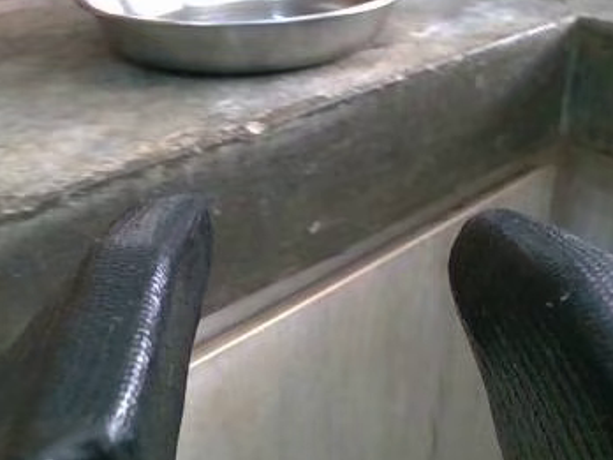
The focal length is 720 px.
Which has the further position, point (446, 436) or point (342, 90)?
point (446, 436)

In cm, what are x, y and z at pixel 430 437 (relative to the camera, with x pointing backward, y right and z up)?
(-45.6, 7.7, -12.7)

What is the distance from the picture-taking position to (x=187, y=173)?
25.2 centimetres

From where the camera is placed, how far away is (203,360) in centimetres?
29.7

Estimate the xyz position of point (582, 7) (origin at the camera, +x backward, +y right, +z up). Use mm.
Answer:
(-395, 155, 125)

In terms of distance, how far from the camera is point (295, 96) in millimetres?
292

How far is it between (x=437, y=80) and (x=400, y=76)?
0.024 meters

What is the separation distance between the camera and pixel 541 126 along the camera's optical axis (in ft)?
1.309

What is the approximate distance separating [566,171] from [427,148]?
0.433ft

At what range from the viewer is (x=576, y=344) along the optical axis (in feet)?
0.229

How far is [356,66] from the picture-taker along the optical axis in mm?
320

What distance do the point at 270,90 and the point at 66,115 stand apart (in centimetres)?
8.4

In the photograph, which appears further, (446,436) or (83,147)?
(446,436)

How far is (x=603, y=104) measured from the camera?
391 mm

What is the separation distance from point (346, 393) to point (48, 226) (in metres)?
0.201

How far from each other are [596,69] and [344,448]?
0.246m

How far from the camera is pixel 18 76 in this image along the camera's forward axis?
325 millimetres

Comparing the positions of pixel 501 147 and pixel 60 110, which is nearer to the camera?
pixel 60 110

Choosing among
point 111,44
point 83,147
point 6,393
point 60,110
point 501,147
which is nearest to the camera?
point 6,393

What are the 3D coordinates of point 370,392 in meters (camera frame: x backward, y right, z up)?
(-0.391, 0.034, -0.085)

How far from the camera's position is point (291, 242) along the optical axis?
30.2 centimetres

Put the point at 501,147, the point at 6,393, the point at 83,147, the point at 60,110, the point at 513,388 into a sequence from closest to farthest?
the point at 6,393
the point at 513,388
the point at 83,147
the point at 60,110
the point at 501,147

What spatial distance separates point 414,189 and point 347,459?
159mm
